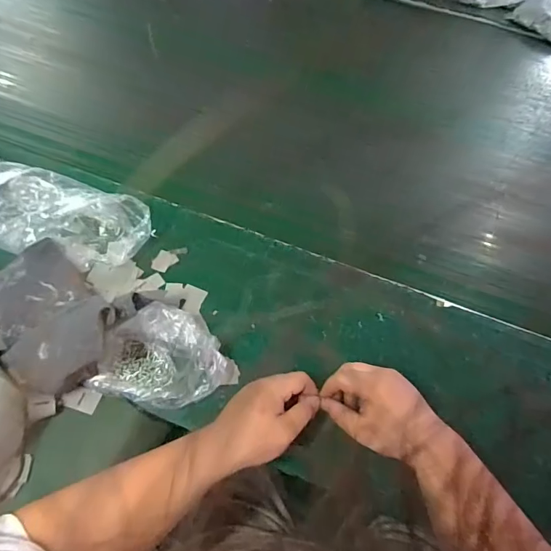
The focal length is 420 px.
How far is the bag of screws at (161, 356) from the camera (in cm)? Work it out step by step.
Edge pixels: (107, 335), (236, 384)
Actual span ≈ 16.8 cm
Span in the image = √((236 − 107)² + (384 − 335)²) = 138 px
Depth = focal length × actual span ÷ span in the image = 420 × 16.8 ÷ 138 = 51.1 cm
